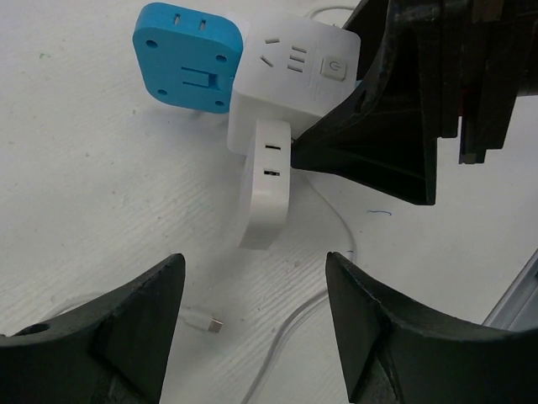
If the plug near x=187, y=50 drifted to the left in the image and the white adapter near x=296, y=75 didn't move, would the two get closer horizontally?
no
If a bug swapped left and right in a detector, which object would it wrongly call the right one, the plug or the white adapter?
the plug
